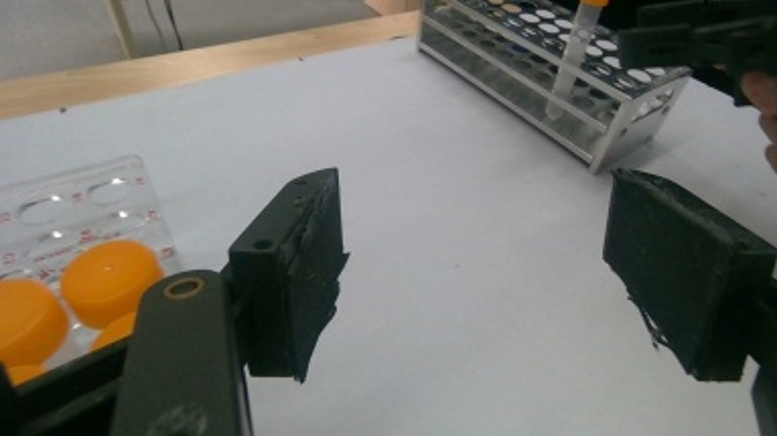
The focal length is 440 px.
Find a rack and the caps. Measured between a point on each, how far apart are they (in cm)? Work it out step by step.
Rack: at (528, 41), depth ≈ 37.1 cm
Caps: at (106, 276), depth ≈ 10.7 cm
Difference in the image plane ≈ 22.0 cm
Depth difference = 37.1 - 10.7 = 26.4 cm
Straight-line distance = sqrt(difference in the image plane^2 + depth difference^2) = sqrt(22.0^2 + 26.4^2) = 34.4 cm
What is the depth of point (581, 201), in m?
0.338
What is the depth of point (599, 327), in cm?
25.9
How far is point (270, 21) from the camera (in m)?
2.013
